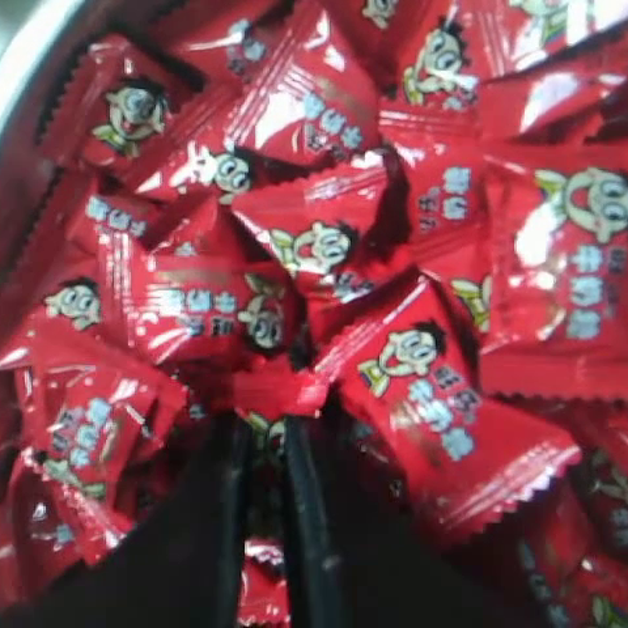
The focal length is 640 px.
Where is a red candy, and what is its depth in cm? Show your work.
Position in the image: (397, 363)
Endpoints: (358, 323), (517, 505)
Size in the image = sqrt((517 - 358)**2 + (505 - 323)**2) = 242 px
Real size ~ 4.0 cm
Distance from the camera = focal length * real size / size in the image = 640 * 4.0 / 242 = 10.6 cm
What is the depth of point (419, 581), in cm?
6.7
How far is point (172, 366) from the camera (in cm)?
11.5
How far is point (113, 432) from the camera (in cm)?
11.4
